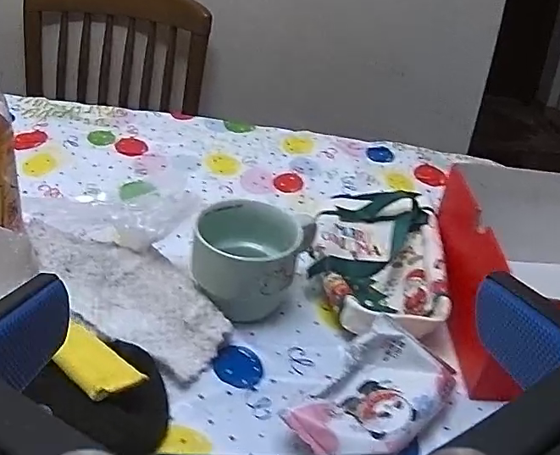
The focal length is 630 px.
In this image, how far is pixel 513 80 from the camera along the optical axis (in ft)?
10.685

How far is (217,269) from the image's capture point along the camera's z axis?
0.486 metres

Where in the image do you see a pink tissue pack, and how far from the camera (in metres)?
(369, 398), 0.436 metres

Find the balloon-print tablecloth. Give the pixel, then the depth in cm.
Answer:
(128,157), 72.7 cm

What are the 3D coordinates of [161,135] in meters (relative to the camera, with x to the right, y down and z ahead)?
(-0.149, -0.113, 0.785)

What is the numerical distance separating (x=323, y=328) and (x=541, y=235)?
0.885ft

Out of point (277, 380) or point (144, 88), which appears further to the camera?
point (144, 88)

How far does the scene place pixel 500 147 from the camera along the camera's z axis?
9.187ft

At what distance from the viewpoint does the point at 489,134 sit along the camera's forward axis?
2903 mm

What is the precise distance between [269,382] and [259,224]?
0.475ft

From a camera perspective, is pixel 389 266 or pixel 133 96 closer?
pixel 389 266

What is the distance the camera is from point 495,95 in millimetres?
3303

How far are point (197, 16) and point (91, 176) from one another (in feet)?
2.388

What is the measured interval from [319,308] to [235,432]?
160 mm

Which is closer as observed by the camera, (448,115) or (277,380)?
(277,380)

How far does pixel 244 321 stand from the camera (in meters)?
0.518

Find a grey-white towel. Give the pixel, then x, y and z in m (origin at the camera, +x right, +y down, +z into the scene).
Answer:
(136, 292), at (-0.114, 0.054, 0.502)

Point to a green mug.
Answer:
(246, 258)

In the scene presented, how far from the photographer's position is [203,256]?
48.9 centimetres

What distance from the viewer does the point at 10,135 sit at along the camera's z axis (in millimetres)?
450

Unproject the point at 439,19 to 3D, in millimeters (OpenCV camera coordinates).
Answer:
(392, -500, 1456)
